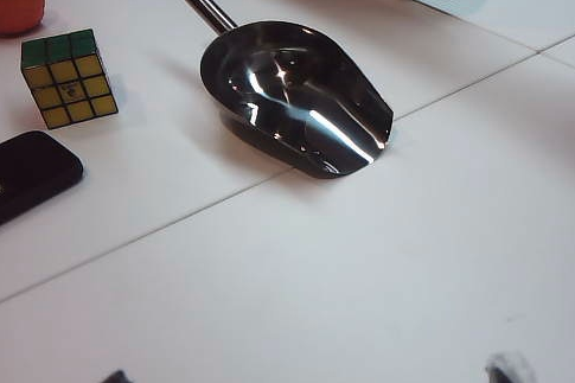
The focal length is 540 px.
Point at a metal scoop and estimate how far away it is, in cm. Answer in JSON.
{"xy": [294, 97], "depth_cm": 44.3}
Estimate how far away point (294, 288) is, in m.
0.319
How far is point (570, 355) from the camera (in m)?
0.281
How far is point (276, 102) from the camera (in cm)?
43.5
